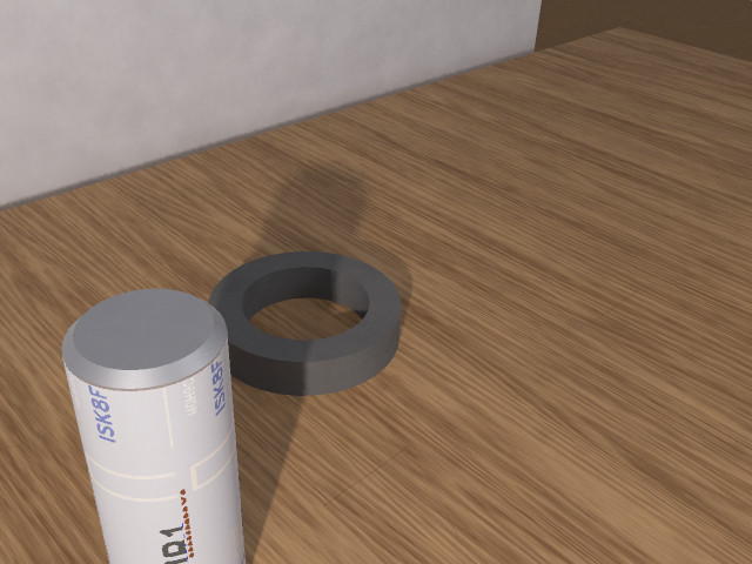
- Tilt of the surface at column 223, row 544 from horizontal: 90°
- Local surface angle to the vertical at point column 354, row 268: 90°
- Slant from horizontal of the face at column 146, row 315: 0°
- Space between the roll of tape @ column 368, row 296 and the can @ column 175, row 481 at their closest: 9.6 centimeters
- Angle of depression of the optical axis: 33°
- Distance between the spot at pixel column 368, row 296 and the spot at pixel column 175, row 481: 22.6 centimeters
